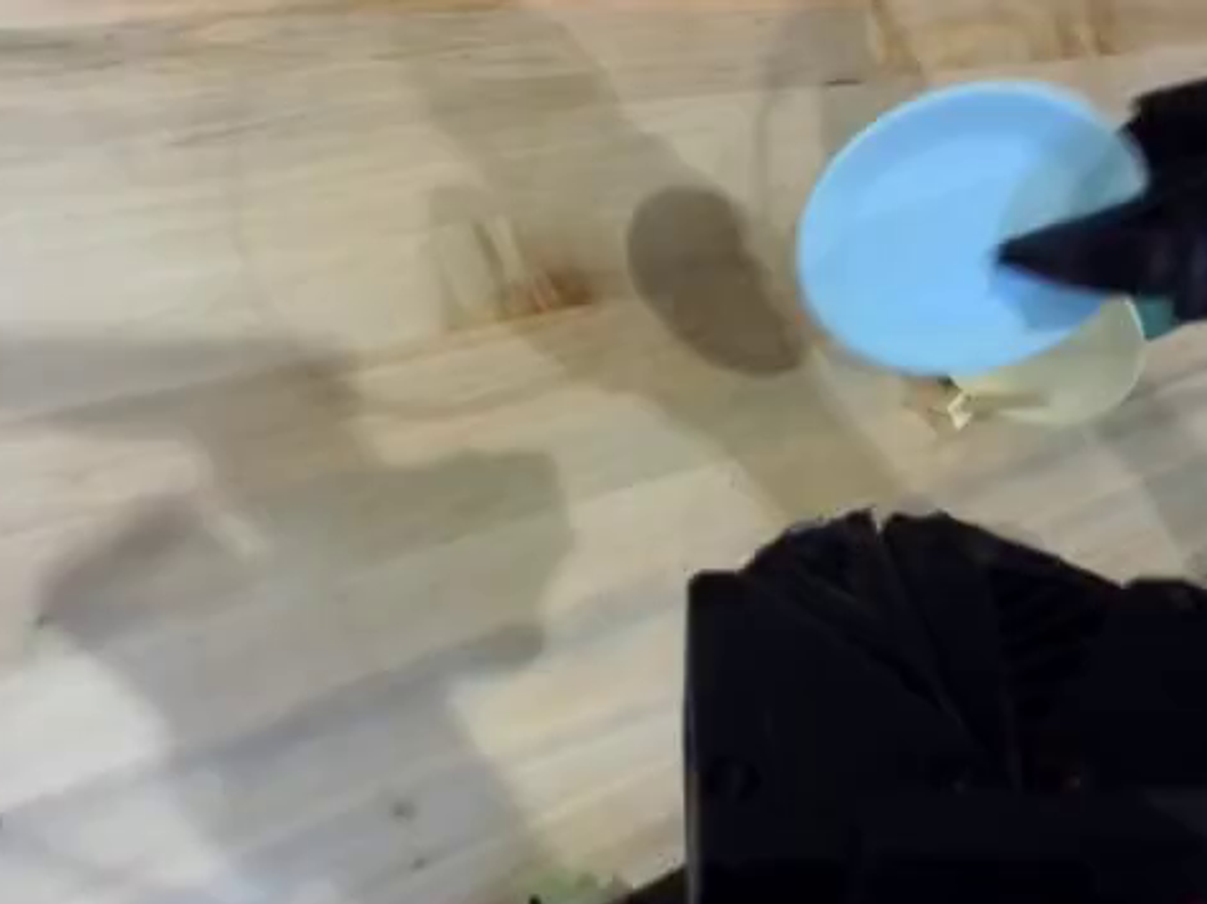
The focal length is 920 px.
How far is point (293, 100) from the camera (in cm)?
37.7
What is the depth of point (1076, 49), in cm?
59.4
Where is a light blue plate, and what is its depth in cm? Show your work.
Pixel: (992, 161)
Edge pixels: (911, 373), (1017, 81)
Size in the image = √((1017 − 911)² + (373 − 81)²) = 311 px
Real size ≈ 11.0 cm
Distance = focal length × real size / size in the image = 920 × 11.0 / 311 = 32.5 cm
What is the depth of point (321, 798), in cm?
39.1
